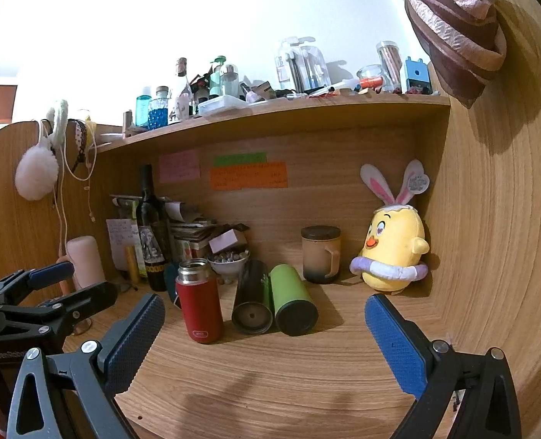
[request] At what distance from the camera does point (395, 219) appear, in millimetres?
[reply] Around 408 millimetres
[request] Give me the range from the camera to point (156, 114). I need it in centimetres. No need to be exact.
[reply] Around 43 centimetres
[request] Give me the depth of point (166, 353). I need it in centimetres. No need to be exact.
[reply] Around 29 centimetres
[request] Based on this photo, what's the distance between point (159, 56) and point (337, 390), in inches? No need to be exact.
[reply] Around 38 inches
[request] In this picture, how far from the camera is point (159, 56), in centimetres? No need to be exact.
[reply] Around 60 centimetres
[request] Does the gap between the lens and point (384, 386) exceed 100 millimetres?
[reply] Yes
